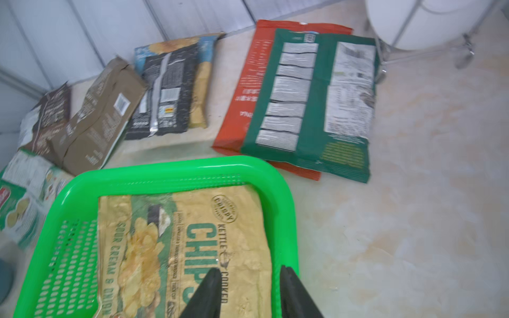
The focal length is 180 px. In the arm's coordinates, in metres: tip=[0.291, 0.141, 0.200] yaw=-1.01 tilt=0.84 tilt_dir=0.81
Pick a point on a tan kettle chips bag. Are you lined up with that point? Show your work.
Tan kettle chips bag: at (167, 236)
Going straight down, the gripper lands at: (276, 254)
Error right in the picture ≈ -0.184 m
Error up in the picture ≈ 0.015 m
Picture right, in the arm's axes = (cos(yaw), sin(yaw)) = (cos(-1.01), sin(-1.01)) = (0.532, -0.847)
Picture up, in the arm's axes = (-sin(yaw), cos(yaw)) = (0.847, 0.532)
Move = error right · picture right + error up · picture up = -0.184 · (0.532, -0.847) + 0.015 · (0.847, 0.532) = (-0.085, 0.164) m
Goal = tip + move = (0.291, 0.141) + (-0.085, 0.164) = (0.206, 0.305) m
Distance to move = √((-0.085)² + 0.164²) = 0.185 m
Lined up (within 0.02 m)? 0.185 ≥ 0.02, so no
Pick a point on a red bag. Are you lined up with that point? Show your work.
Red bag: at (228, 141)
Going straight down, the gripper lands at: (276, 254)
Error right in the picture ≈ -0.087 m
Error up in the picture ≈ 0.164 m
Picture right, in the arm's axes = (cos(yaw), sin(yaw)) = (cos(-1.01), sin(-1.01)) = (0.532, -0.847)
Picture up, in the arm's axes = (-sin(yaw), cos(yaw)) = (0.847, 0.532)
Move = error right · picture right + error up · picture up = -0.087 · (0.532, -0.847) + 0.164 · (0.847, 0.532) = (0.093, 0.161) m
Goal = tip + move = (0.291, 0.141) + (0.093, 0.161) = (0.384, 0.302) m
Distance to move = √(0.093² + 0.161²) = 0.186 m
Lined up (within 0.02 m)? 0.186 ≥ 0.02, so no
